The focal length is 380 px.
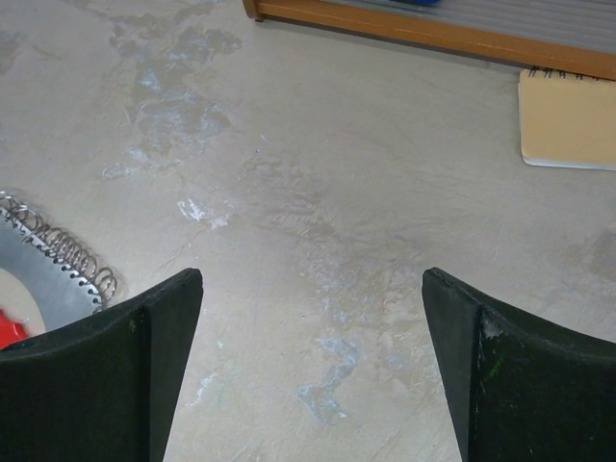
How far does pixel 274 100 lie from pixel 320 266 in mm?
150

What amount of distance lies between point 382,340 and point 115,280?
0.684ft

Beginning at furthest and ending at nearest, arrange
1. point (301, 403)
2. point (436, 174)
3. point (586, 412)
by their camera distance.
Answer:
point (436, 174), point (301, 403), point (586, 412)

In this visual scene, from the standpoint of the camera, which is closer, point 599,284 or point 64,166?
point 599,284

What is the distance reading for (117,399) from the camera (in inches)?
3.39

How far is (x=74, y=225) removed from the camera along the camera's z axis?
30.7 cm

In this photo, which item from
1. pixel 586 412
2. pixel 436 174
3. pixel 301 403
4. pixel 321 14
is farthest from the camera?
pixel 321 14

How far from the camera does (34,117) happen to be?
0.34 metres

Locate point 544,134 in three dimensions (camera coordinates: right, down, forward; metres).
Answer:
(0.180, -0.080, 0.293)

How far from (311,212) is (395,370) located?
0.13 m

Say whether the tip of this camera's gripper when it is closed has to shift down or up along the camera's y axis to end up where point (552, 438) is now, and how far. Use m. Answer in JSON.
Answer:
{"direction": "down", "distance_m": 0.022}

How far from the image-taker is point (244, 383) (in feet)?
0.88

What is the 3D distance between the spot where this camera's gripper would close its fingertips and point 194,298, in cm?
4.5

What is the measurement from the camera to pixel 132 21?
0.36 meters

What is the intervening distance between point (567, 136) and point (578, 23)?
0.378 ft

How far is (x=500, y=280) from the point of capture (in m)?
0.28

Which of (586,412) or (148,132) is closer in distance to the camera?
(586,412)

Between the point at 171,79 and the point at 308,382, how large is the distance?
0.28 metres

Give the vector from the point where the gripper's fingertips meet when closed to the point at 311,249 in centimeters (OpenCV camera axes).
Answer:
(-0.1, -0.5, 14.1)

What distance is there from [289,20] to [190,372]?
1.029ft

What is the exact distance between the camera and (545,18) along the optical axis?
1.073 ft

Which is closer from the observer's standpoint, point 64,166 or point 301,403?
point 301,403

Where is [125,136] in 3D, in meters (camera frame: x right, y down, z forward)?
(-0.164, -0.087, 0.326)

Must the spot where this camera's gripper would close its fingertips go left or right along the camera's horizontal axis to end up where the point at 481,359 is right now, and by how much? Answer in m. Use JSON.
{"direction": "right", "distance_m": 0.045}

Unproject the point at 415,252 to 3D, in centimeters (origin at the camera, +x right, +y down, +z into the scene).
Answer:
(7.6, 1.2, 28.5)

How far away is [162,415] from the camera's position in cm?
11.0

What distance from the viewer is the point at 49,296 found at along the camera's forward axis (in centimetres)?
29.1
